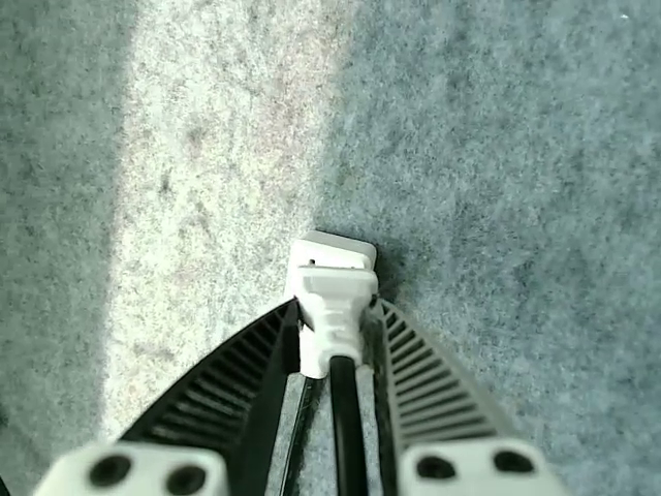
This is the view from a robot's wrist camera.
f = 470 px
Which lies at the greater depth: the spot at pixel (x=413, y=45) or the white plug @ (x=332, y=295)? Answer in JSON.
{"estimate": "spot at pixel (x=413, y=45)"}
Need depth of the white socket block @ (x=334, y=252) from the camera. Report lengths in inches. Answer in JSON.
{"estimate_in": 6.5}
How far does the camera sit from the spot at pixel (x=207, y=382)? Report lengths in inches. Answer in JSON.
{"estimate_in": 3.8}
